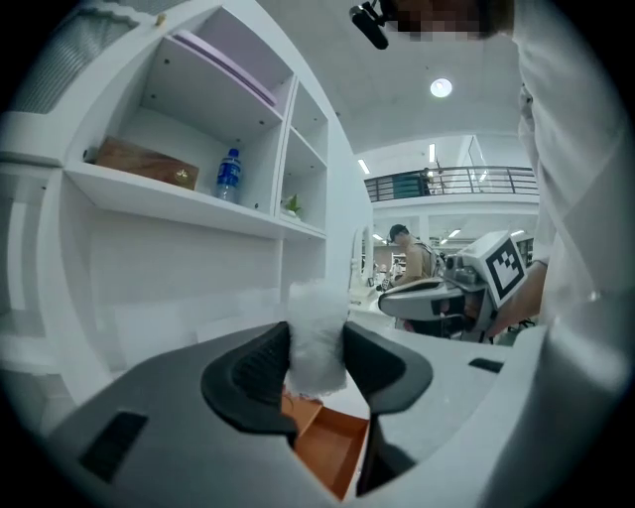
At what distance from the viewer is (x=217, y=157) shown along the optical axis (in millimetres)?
413

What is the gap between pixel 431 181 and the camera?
3494 mm

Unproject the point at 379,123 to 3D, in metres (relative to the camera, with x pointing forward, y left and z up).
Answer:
(3.257, -1.742, 3.575)

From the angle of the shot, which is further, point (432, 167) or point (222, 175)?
point (432, 167)

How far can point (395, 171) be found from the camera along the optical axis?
4.092m

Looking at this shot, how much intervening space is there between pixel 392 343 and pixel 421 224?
4439mm

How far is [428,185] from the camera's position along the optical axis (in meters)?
3.532

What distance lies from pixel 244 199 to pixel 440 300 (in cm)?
48.5

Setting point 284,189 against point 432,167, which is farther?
point 432,167

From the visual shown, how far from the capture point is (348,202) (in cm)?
148.4

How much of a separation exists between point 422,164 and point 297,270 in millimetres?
5201

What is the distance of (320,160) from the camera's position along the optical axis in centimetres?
56.5

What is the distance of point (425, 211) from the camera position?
3.427 meters

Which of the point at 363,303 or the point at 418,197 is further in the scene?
the point at 418,197

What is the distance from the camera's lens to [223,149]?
42.6 centimetres

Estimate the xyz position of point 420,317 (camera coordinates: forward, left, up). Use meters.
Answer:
(0.147, -0.121, -0.078)

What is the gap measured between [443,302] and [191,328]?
2.060 feet

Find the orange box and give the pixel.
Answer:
(332, 447)
